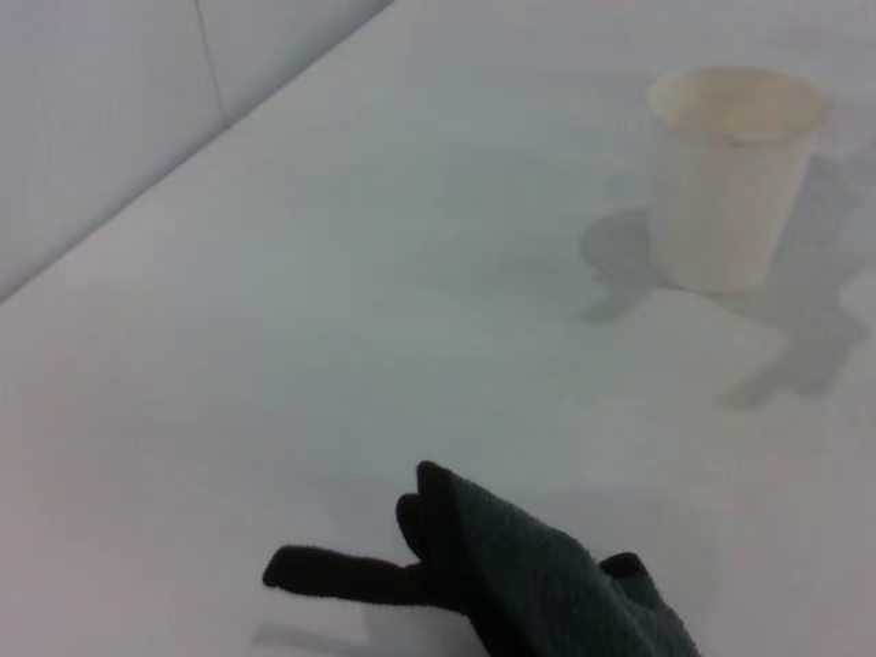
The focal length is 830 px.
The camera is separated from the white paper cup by 32.3 centimeters.
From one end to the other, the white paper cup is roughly 9.7 centimeters.
